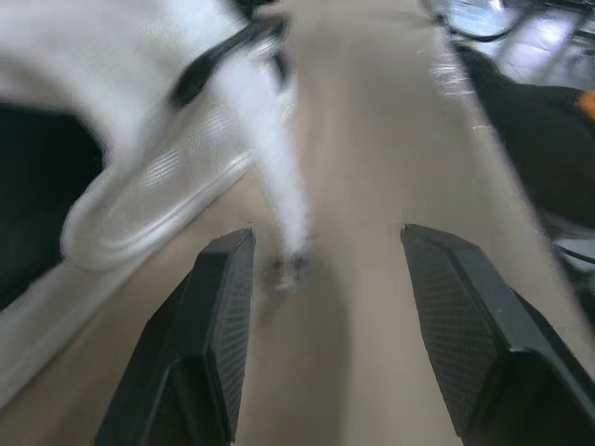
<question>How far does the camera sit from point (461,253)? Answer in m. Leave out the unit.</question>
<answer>0.075</answer>
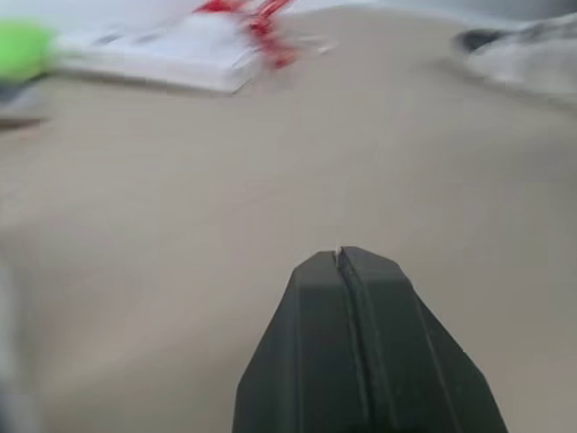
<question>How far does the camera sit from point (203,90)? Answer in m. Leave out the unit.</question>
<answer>0.466</answer>
